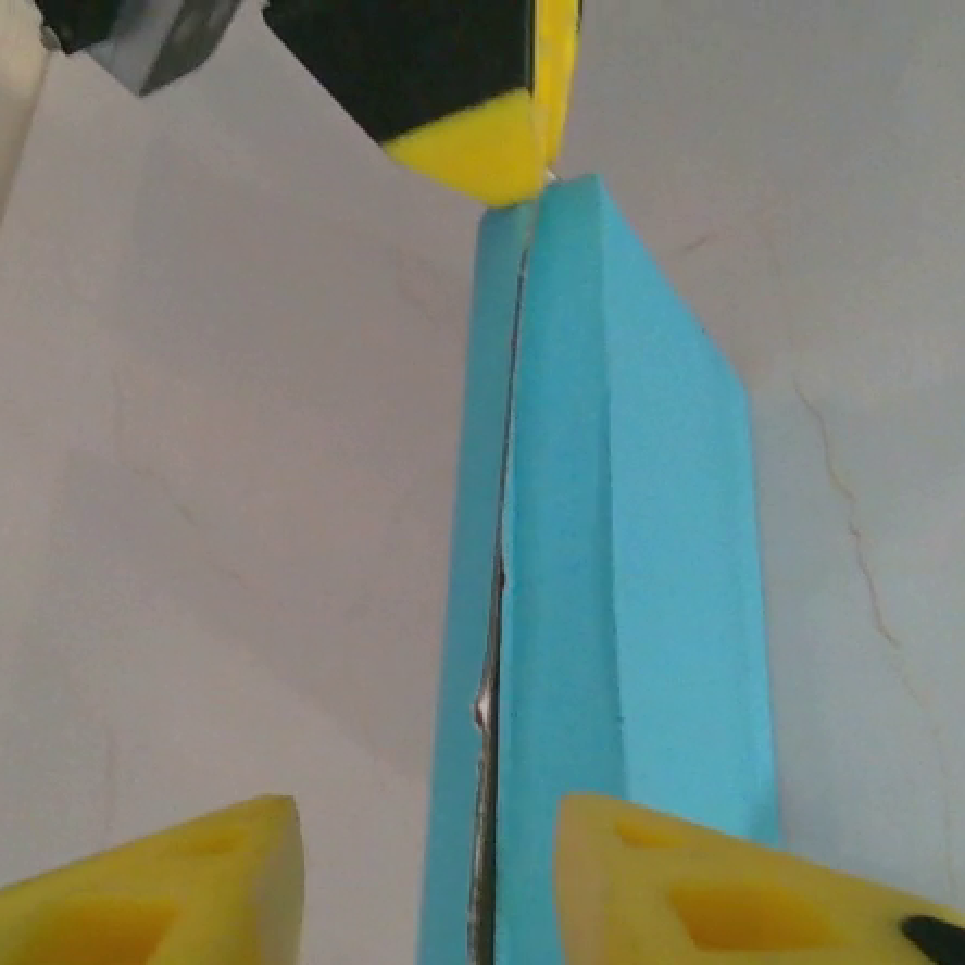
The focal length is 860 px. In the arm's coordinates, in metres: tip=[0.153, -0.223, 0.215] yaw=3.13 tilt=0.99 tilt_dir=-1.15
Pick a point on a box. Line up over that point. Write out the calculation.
Box: pixel (631, 609)
Spot straight below the gripper: (803, 868)
Offset right in the picture ≈ -0.003 m
Offset up in the picture ≈ 0.049 m
Picture right, in the arm's axes = (cos(yaw), sin(yaw)) = (cos(3.13), sin(3.13)) = (-1.000, 0.012)
Picture up, in the arm's axes = (-sin(yaw), cos(yaw)) = (-0.012, -1.000)
Move = offset right × picture right + offset up × picture up = -0.003 × (-1.000, 0.012) + 0.049 × (-0.012, -1.000) = (0.002, -0.049) m
Target = tip + move = (0.153, -0.223) + (0.002, -0.049) = (0.155, -0.272) m
Distance to move = √(0.002² + (-0.049)²) = 0.049 m
Lined up to begin with (within 0.02 m)? 0.049 ≥ 0.02, so no
